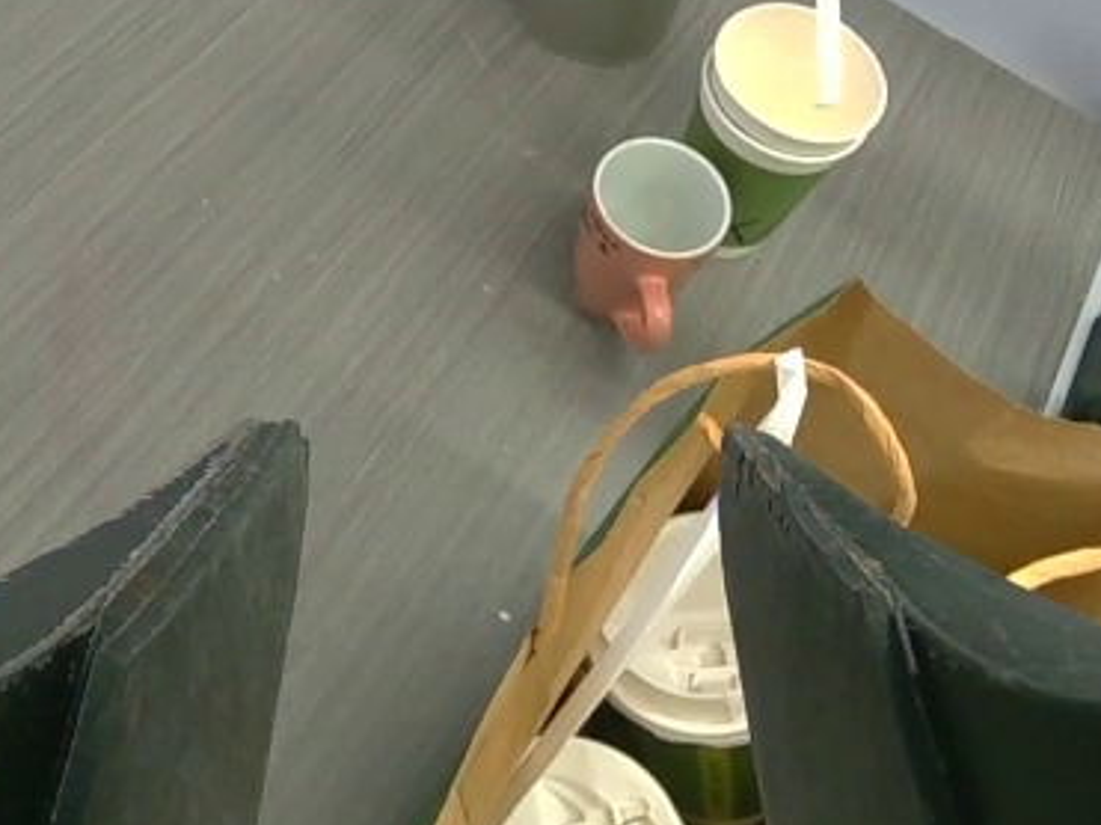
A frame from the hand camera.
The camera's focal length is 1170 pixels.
Seen from the camera, which is farther off, the bag or the pink-handled mug?
=> The pink-handled mug
For a two-finger grasp, how wide is the pink-handled mug?
=> 0.058 metres
Guess the length of the pink-handled mug.
=> 0.095 metres
